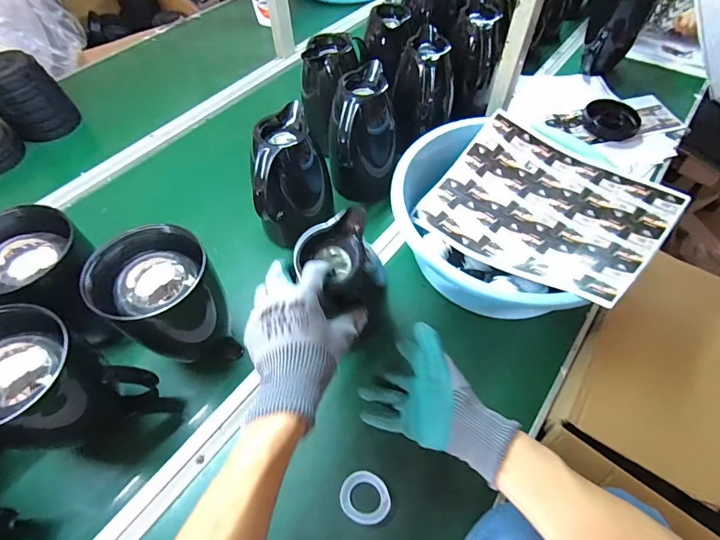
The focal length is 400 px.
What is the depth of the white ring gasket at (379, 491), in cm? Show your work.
Edges: (365, 470), (365, 527)
Real span ≈ 7.1 cm
Apparent span = 527 - 470 = 57 px
Distance from the camera = focal length · real span / apparent span = 400 · 7.1 / 57 = 49.8 cm
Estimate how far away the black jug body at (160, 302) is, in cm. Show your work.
Edges: (81, 293), (224, 293)
Real span ≈ 18.7 cm
Apparent span = 224 - 81 = 143 px
Distance from the camera = focal length · real span / apparent span = 400 · 18.7 / 143 = 52.3 cm
